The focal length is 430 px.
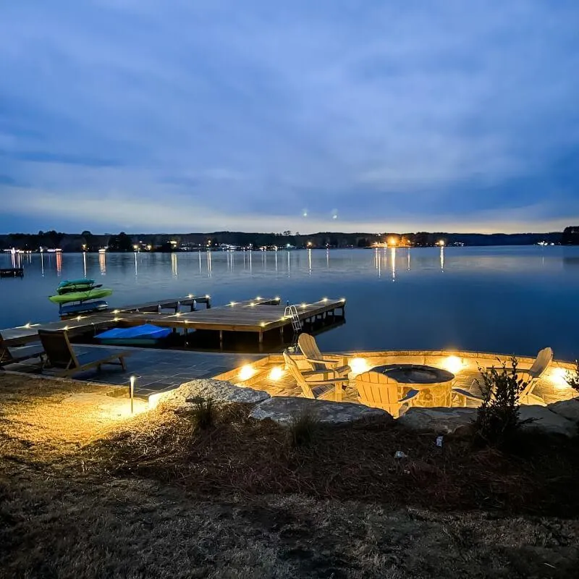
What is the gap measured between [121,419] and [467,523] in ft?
11.3

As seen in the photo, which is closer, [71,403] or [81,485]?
[81,485]

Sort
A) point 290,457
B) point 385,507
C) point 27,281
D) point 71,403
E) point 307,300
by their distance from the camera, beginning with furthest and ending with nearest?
point 27,281 → point 307,300 → point 71,403 → point 290,457 → point 385,507

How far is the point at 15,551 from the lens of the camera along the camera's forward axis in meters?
2.24

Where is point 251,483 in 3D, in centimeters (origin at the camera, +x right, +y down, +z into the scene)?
(-27, 136, 303)

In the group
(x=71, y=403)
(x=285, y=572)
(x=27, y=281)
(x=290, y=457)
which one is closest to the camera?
(x=285, y=572)

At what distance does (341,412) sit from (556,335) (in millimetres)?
21141

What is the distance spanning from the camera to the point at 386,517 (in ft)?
8.48

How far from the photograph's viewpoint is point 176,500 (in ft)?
9.32

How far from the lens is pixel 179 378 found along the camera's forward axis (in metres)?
7.30

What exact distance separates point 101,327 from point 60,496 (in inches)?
589

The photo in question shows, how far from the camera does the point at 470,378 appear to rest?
773 centimetres

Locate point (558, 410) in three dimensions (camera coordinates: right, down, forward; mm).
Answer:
(2509, 1124, 4027)

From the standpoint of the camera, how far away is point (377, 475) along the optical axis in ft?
10.0

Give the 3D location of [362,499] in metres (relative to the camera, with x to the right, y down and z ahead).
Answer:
(0.47, 1.36, 2.80)

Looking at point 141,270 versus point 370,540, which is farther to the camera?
point 141,270

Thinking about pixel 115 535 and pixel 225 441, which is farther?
pixel 225 441

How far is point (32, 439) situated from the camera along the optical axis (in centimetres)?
391

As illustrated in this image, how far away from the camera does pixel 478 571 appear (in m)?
2.10

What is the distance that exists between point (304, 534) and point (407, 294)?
35.5m

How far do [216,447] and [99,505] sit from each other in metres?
1.04

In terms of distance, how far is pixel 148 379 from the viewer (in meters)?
7.23

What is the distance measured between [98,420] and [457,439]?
3488 mm
